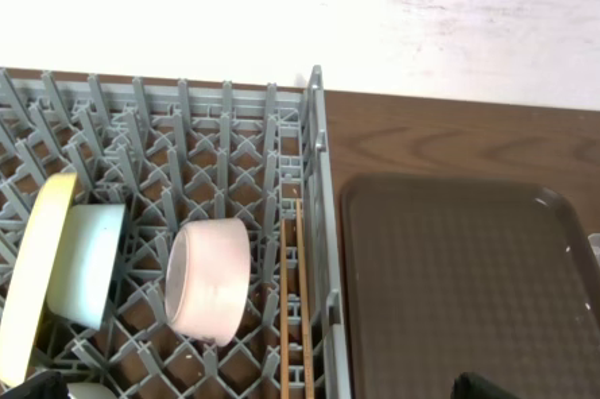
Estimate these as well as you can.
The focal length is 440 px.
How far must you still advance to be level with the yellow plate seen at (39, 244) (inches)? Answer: roughly 7.5 inches
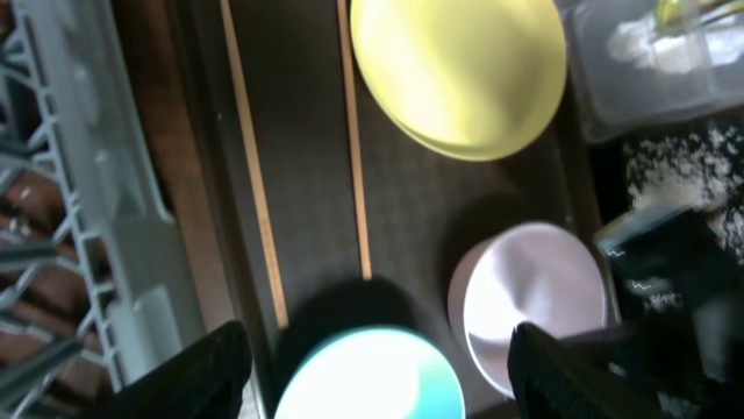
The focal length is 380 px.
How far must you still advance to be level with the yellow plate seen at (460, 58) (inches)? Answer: roughly 9.9 inches
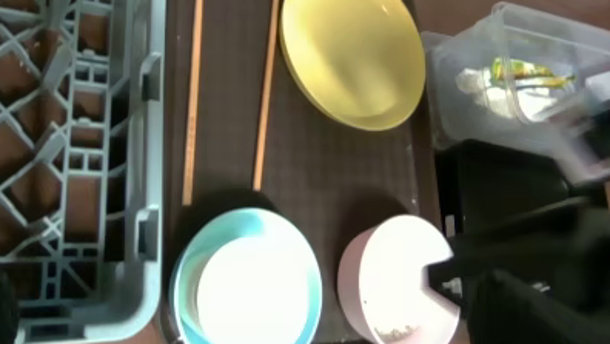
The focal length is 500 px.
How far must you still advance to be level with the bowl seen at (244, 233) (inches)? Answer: roughly 8.9 inches
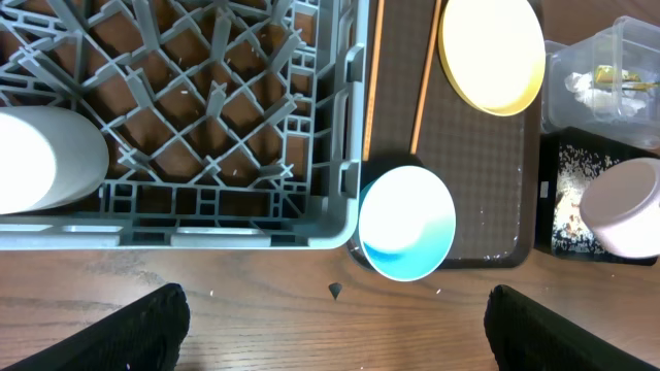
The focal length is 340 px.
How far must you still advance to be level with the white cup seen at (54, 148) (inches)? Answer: roughly 4.4 inches
